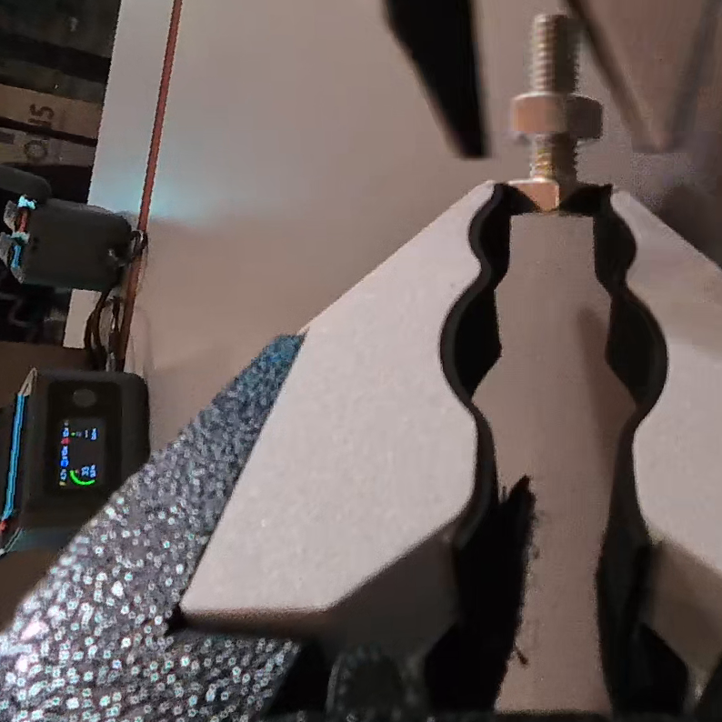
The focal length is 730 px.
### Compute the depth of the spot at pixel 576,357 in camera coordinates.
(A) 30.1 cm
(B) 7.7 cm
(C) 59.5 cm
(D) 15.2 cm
(D)

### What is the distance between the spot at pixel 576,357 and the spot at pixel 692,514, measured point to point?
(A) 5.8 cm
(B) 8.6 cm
(B)

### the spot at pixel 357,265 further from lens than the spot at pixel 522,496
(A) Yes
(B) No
(A)

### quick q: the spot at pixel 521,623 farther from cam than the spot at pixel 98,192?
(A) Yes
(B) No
(B)

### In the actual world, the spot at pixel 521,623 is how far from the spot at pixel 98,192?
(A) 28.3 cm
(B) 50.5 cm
(B)

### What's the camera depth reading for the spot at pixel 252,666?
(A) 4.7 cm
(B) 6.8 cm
(B)

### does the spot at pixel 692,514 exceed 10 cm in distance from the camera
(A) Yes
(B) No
(B)

